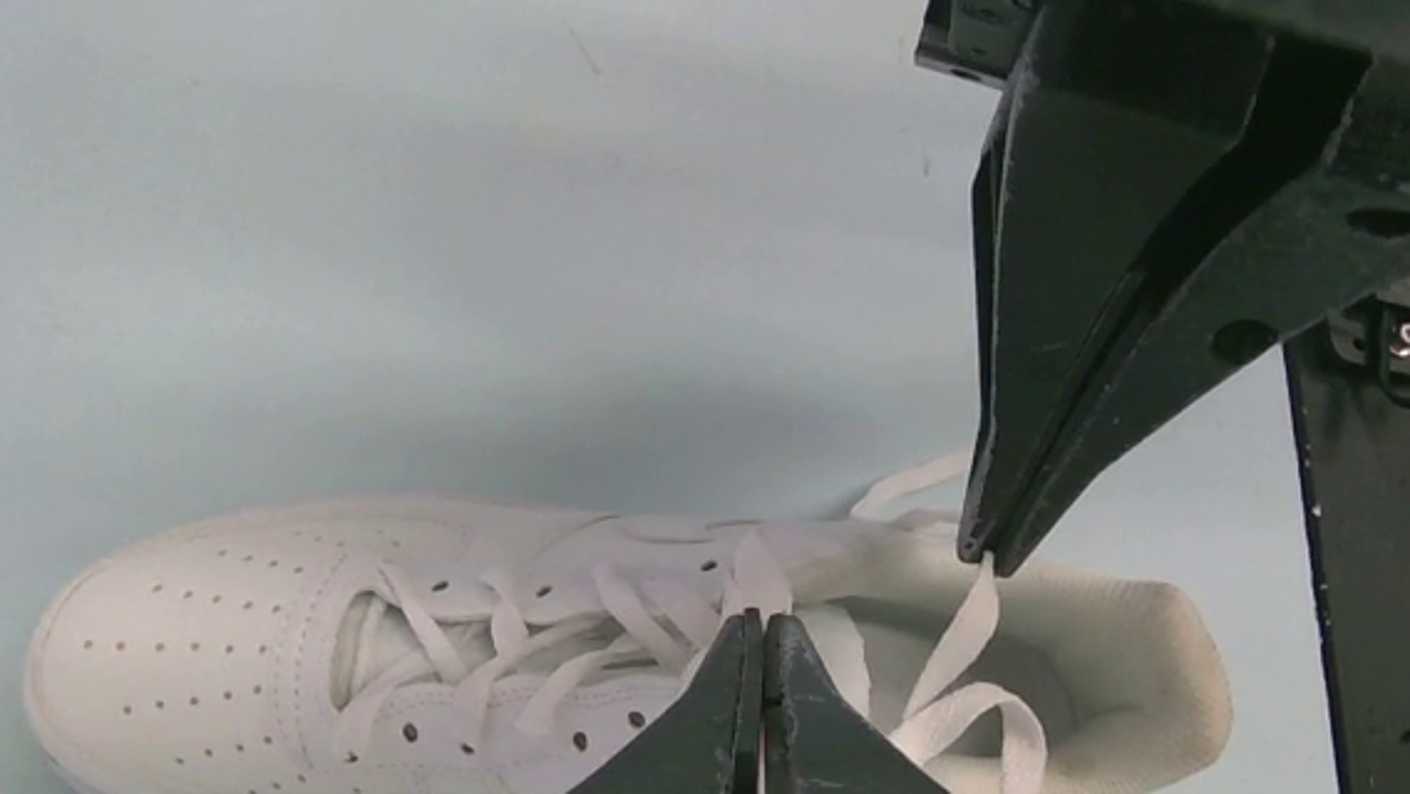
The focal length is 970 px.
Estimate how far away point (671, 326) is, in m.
0.34
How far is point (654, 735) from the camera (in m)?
0.10
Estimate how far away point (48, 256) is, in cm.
29.6
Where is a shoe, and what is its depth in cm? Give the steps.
Location: (413, 646)
Edges: (41, 628), (1207, 635)
Size in pixels = sqrt((1207 - 41)^2 + (635 - 628)^2) = 1166 px
Actual size: about 26.6 cm
Depth = focal length * actual size / size in pixels = 970 * 26.6 / 1166 = 22.1 cm
